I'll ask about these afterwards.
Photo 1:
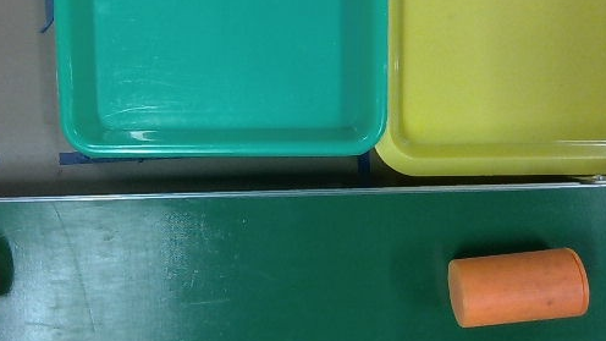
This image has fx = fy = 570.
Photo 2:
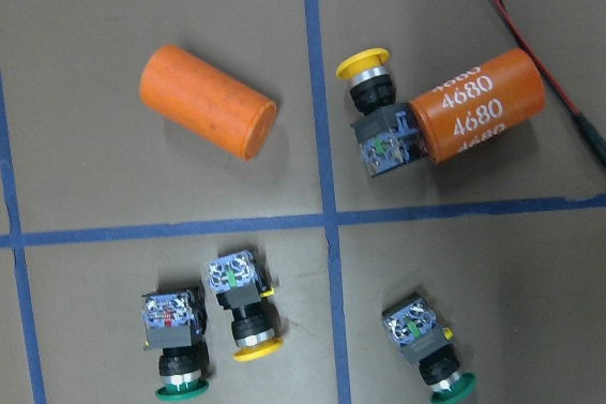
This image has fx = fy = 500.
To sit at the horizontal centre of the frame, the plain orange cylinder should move right.
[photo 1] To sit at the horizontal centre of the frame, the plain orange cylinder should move left.
